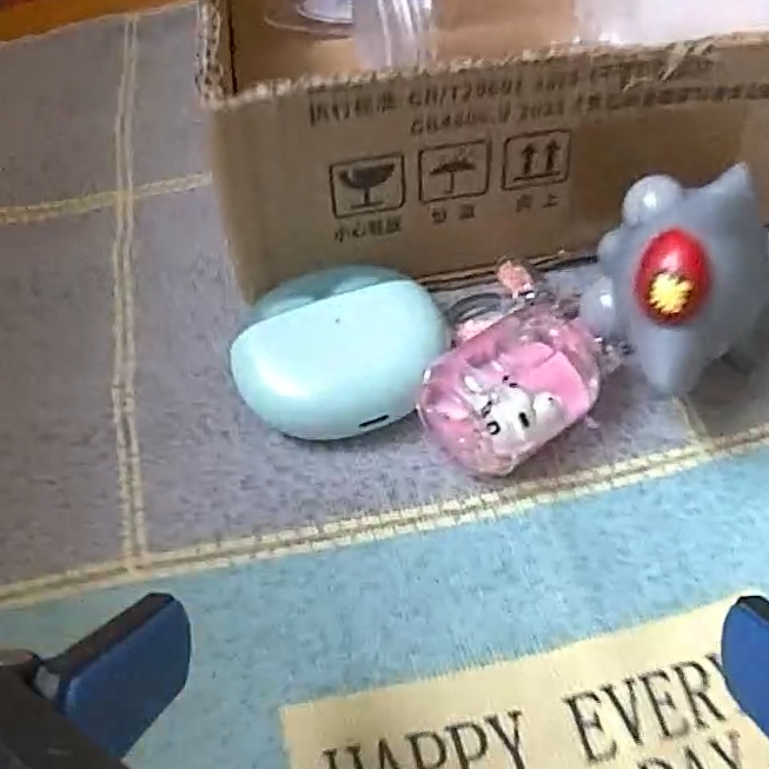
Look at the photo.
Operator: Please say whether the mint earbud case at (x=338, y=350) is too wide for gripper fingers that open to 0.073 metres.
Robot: no
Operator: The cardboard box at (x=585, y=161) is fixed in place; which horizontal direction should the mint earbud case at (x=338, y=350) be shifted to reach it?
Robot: right
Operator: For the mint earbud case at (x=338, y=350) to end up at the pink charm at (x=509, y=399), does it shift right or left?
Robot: right
